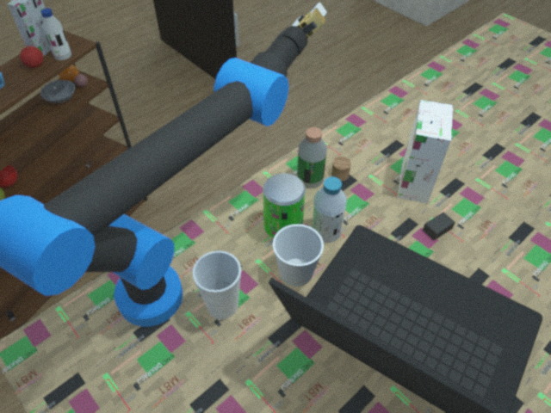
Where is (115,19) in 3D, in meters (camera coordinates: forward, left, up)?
(3.098, 1.000, 1.172)

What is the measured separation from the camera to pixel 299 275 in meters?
0.815

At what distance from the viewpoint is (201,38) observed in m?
2.571

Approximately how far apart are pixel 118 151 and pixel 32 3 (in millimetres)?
614

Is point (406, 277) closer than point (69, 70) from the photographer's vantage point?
Yes

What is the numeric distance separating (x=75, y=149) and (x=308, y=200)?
1049 millimetres

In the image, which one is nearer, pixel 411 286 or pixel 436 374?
pixel 436 374

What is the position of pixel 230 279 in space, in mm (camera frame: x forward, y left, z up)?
(809, 74, -119)

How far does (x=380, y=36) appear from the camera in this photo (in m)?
2.975

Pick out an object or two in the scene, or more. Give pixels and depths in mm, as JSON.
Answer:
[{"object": "bottle", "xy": [312, 158], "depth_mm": 933}, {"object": "cup", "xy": [219, 277], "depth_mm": 812}]

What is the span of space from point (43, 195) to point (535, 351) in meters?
1.595

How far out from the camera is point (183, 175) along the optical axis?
224.5cm

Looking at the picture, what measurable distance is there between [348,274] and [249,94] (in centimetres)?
34.9

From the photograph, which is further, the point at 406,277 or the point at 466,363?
the point at 406,277

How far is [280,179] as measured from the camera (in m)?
0.865

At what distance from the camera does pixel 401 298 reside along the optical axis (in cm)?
82.5

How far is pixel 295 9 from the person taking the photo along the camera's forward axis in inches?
124.87

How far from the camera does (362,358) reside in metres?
0.730
